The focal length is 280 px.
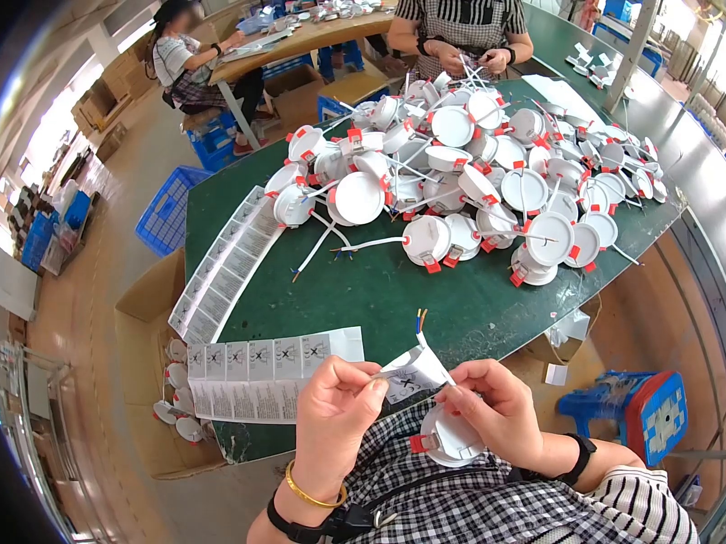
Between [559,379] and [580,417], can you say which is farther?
[559,379]

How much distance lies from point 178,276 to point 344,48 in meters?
2.394

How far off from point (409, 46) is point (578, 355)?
55.67 inches

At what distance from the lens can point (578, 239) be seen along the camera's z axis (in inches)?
12.45

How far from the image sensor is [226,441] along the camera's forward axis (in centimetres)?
32.3

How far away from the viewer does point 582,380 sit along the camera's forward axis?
2.855 feet

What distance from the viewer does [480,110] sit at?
1.266 feet

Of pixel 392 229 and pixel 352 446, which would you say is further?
pixel 392 229

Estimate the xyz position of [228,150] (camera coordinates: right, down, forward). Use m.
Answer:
(-0.857, -0.744, 1.471)

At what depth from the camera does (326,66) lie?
6.146 ft

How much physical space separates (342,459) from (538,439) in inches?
7.12

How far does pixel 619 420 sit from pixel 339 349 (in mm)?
899

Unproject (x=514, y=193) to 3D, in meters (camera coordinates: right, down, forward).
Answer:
(0.221, -0.118, 0.356)

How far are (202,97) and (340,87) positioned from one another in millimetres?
821

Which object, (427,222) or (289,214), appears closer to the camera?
(427,222)

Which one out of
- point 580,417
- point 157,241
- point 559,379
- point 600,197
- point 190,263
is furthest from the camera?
point 157,241

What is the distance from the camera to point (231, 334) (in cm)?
39.6

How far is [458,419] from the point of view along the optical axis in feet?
0.747

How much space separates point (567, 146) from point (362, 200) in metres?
0.442

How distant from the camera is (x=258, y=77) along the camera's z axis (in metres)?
1.311

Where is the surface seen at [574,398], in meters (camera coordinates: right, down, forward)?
(0.789, 0.495, 0.750)

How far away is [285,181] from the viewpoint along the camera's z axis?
1.383ft

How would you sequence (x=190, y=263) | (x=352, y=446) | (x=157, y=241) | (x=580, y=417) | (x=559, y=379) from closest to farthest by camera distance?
(x=352, y=446) → (x=190, y=263) → (x=580, y=417) → (x=559, y=379) → (x=157, y=241)
